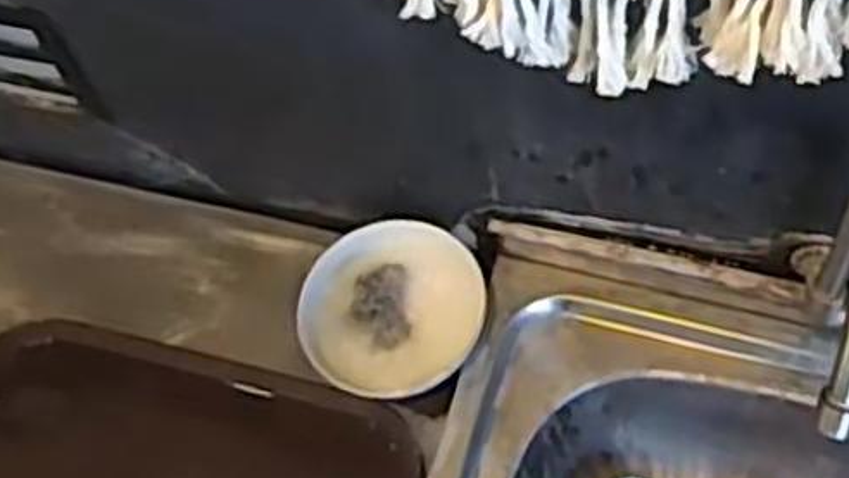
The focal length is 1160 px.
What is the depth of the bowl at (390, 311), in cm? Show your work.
Edges: (295, 311), (486, 311)
True span ≈ 15.5 cm
Span in pixels = 486 − 295 = 191 px
Depth = focal length × true span / span in pixels = 1160 × 15.5 / 191 = 94.1 cm
